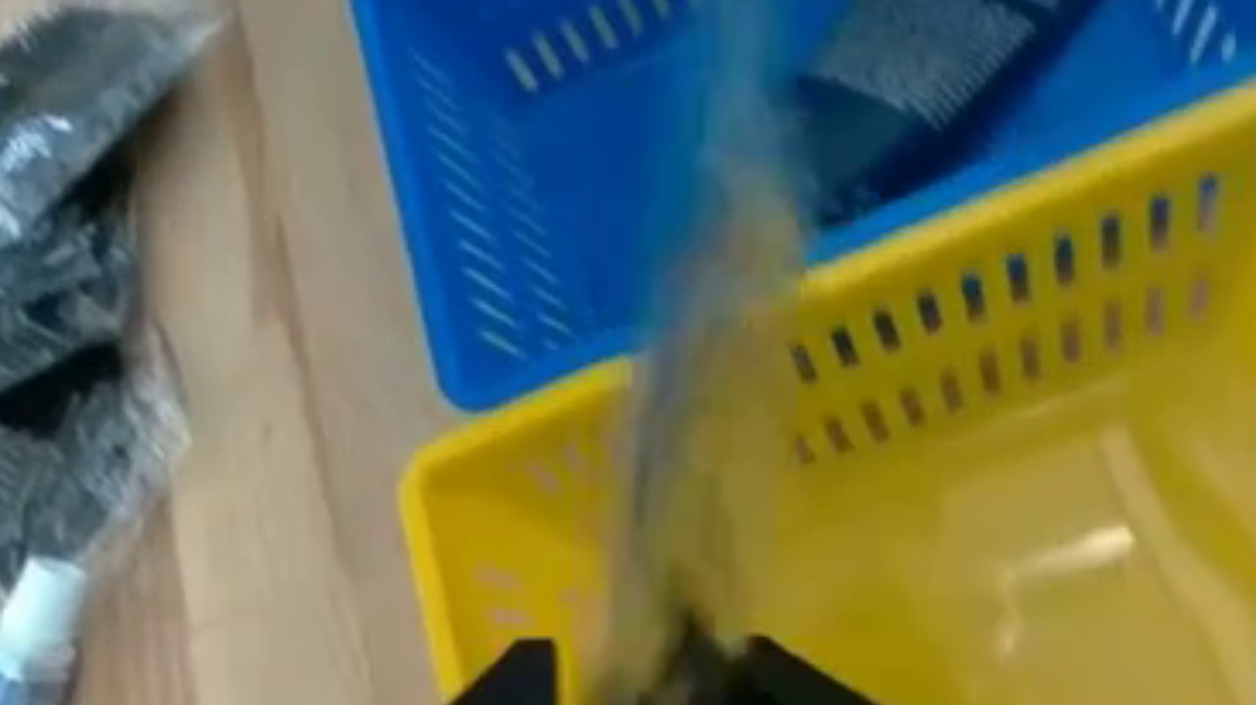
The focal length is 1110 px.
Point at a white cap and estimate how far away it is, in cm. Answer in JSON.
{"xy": [39, 617], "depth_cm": 27.0}
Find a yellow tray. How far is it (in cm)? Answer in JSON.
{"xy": [1189, 532], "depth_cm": 18.6}
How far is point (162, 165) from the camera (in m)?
0.323
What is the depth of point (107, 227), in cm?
30.9
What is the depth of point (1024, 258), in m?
0.165
